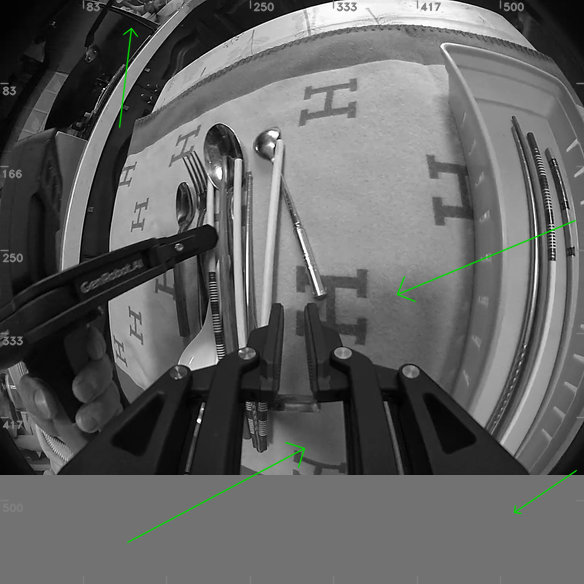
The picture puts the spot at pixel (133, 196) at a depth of 10.2 inches.
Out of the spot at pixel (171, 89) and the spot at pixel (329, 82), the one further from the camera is the spot at pixel (171, 89).
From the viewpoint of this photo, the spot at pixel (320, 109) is 5.5 inches away.
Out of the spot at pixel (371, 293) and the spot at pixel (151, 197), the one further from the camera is the spot at pixel (151, 197).
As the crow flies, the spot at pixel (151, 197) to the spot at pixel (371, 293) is 10.3 inches.
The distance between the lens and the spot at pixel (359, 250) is 4.8 inches.
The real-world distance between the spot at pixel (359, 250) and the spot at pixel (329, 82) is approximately 5.3 inches.
